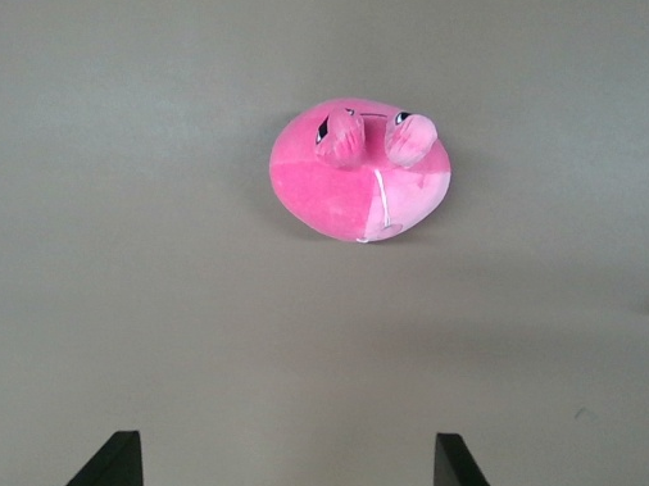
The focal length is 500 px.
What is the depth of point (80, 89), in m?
0.600
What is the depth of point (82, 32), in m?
0.588
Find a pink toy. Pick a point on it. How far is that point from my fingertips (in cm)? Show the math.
Where the fingertips would meet: at (288, 462), depth ≈ 16.4 cm
Pink toy: at (359, 167), depth ≈ 46.2 cm
Ahead = object depth - fingertip depth = 46.2 - 16.4 = 29.8 cm
Right of the fingertips ≈ 4.8 cm
Down from the fingertips ≈ -16.2 cm
Straight-line distance = sqrt(ahead^2 + right^2 + down^2) = sqrt(29.8^2 + 4.8^2 + (-16.2)^2) = 34.3 cm
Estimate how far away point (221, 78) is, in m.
0.592
